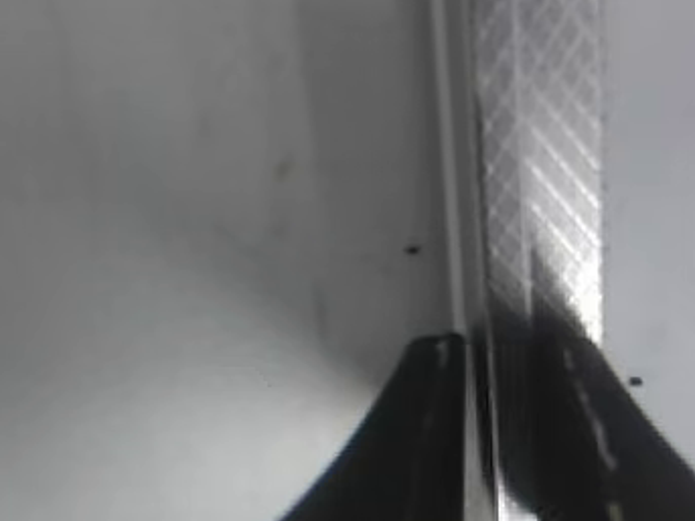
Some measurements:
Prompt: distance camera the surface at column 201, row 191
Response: The depth is 10.8 centimeters.

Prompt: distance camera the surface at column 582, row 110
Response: The depth is 10.5 centimeters.

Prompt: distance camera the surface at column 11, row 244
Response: The depth is 10.7 centimeters.

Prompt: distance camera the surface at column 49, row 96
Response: The depth is 10.2 centimeters.

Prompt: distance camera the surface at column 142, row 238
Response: The depth is 11.0 centimeters.

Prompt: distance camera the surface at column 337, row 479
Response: The depth is 9.0 centimeters.

